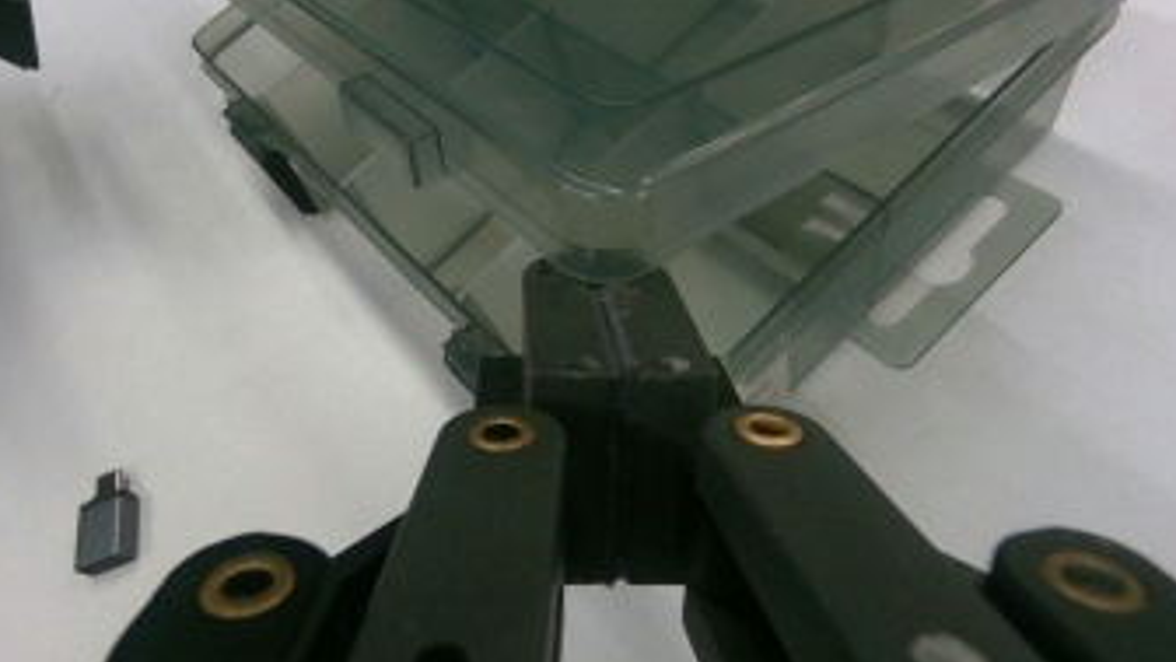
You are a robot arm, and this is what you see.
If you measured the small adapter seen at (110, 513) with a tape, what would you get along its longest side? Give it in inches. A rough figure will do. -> Approximately 1 in.
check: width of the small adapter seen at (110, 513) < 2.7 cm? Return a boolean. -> true
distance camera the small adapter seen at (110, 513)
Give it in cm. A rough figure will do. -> 20 cm from the camera.
